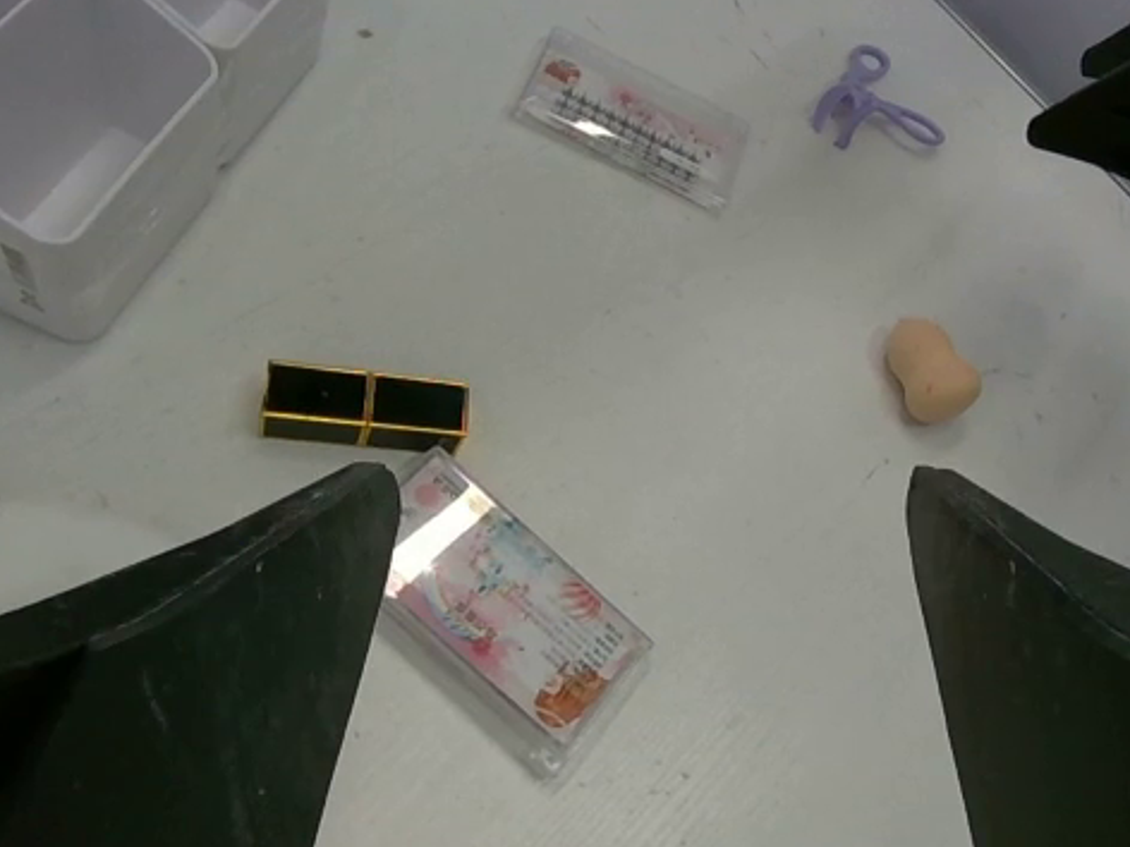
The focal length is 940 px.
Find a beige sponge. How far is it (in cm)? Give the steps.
Pixel: (932, 372)
Edges: (890, 331), (959, 414)
Span in pixels = sqrt((959 - 890)**2 + (414 - 331)**2) = 108 px
True span ~ 5.4 cm
Depth = focal length * true span / span in pixels = 940 * 5.4 / 108 = 47.0 cm
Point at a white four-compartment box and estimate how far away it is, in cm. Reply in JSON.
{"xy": [77, 65], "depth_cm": 33.0}
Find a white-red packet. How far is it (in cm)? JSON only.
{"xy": [633, 118], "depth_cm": 50.1}
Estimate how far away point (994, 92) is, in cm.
65.0
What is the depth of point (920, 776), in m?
0.401
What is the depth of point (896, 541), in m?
0.449
